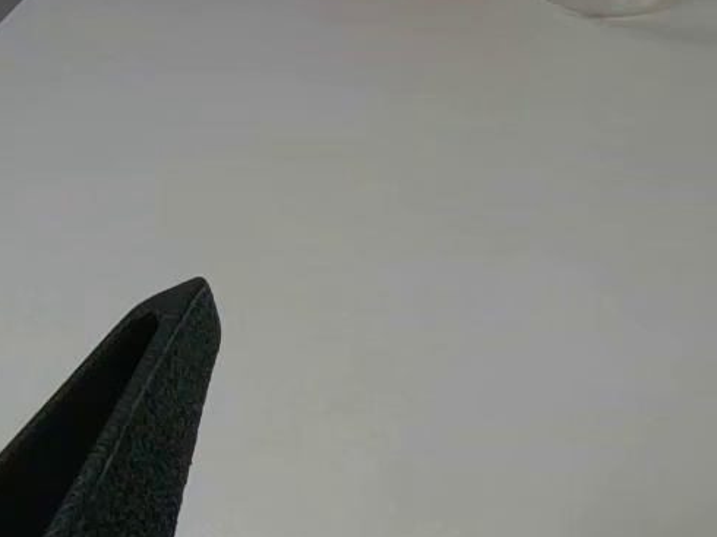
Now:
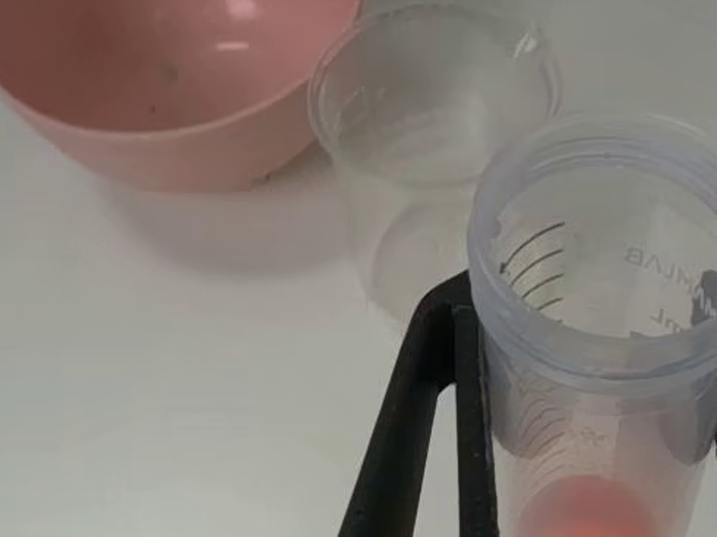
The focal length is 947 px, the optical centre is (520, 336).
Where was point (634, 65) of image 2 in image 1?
out of view
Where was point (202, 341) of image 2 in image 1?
[406, 15]
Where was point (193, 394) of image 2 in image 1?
[401, 38]
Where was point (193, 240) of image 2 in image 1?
out of view
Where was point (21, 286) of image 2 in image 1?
out of view
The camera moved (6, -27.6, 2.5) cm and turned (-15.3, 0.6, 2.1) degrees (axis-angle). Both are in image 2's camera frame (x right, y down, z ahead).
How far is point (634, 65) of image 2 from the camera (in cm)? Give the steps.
Match in image 1: out of view, so can't triangulate
Depth ≈ 45.3 cm
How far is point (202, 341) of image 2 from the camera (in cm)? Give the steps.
Match in image 1: (406, 15)
Lens distortion: small
Corrected for the turn = (406, 15) rotated by (15.3, -0.6, -2.1) degrees = (360, -298)
Disparity in y = -298 - 341 = -639 px
Pixels from centre = -298 - 336 = -634 px
Depth = (focal length * move down - pixels from centre * move ahead) / disparity = (947 * (-27.6) - (-634) * 2.5) / (-639) = (-26137.2 - (-1585)) / (-639) = -24552.2 / (-639) = 38.4 cm
